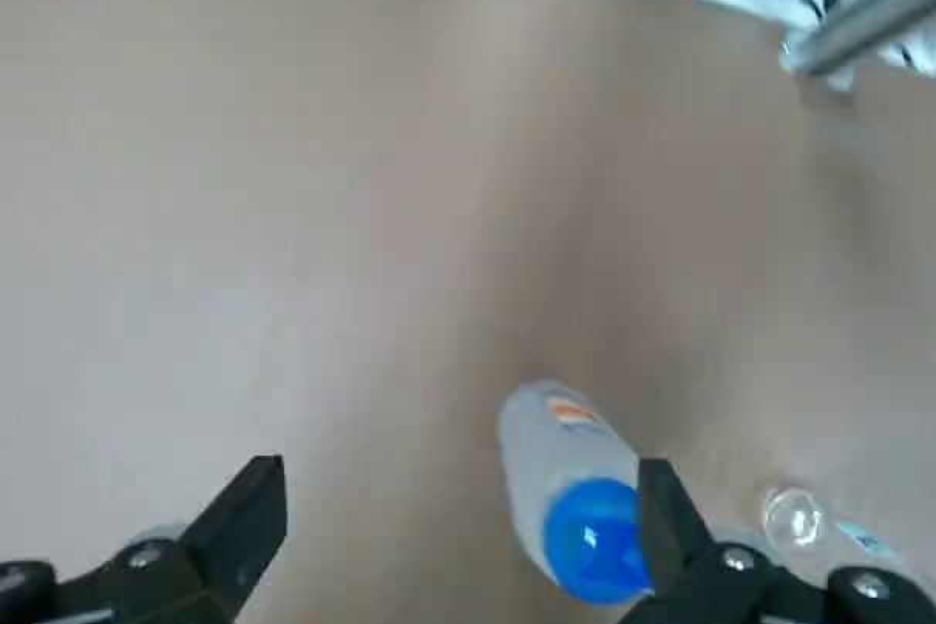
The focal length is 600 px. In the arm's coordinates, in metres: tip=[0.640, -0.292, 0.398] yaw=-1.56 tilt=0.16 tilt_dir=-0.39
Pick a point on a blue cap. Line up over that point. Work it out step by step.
Blue cap: pixel (595, 558)
Where the gripper would land: (468, 337)
Gap right in the picture ≈ 0.067 m
Gap up in the picture ≈ -0.098 m
Picture right, in the arm's axes = (cos(yaw), sin(yaw)) = (cos(-1.56), sin(-1.56)) = (0.011, -1.000)
Picture up, in the arm's axes = (-sin(yaw), cos(yaw)) = (1.000, 0.011)
Move = gap right · picture right + gap up · picture up = 0.067 · (0.011, -1.000) + (-0.098) · (1.000, 0.011) = (-0.097, -0.068) m
Goal = tip + move = (0.640, -0.292) + (-0.097, -0.068) = (0.543, -0.360) m
Length of the move = √((-0.097)² + (-0.068)²) = 0.118 m
Lined up already (within 0.02 m)? 0.118 ≥ 0.02, so no
